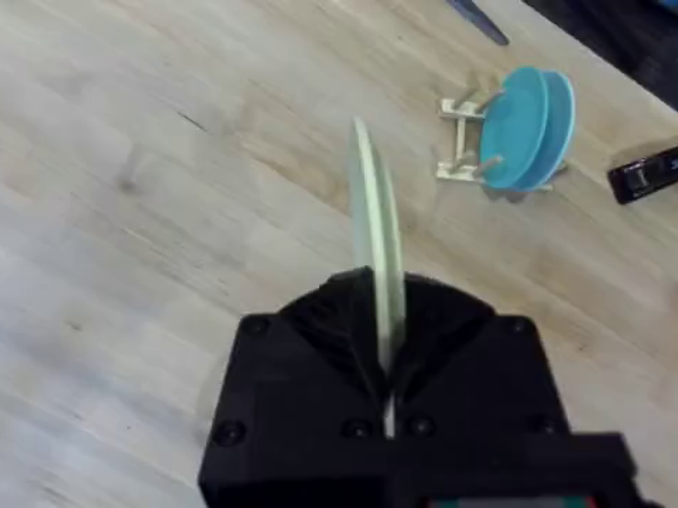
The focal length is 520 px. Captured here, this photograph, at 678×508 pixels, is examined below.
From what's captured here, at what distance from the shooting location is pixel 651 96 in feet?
1.870

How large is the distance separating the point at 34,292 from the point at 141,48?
0.794ft

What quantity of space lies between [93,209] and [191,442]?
226 mm

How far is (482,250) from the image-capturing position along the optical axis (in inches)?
20.72

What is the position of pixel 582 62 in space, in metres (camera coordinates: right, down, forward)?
(0.276, -0.218, 0.562)

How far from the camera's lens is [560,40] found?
0.561 meters

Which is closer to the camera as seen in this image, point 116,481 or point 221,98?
point 116,481

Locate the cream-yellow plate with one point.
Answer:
(376,246)

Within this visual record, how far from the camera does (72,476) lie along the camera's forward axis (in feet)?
1.512

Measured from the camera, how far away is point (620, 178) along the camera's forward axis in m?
0.541

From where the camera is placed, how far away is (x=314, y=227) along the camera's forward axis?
50.6 cm

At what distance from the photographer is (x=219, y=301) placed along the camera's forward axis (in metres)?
0.488

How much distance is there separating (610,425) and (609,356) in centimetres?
7.2

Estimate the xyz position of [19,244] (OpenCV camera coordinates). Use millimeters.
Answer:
(-275, -8, 472)

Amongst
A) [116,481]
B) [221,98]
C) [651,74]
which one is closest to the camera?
[116,481]

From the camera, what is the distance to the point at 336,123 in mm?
519

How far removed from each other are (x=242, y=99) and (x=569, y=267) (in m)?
0.380

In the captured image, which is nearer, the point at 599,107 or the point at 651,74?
the point at 599,107
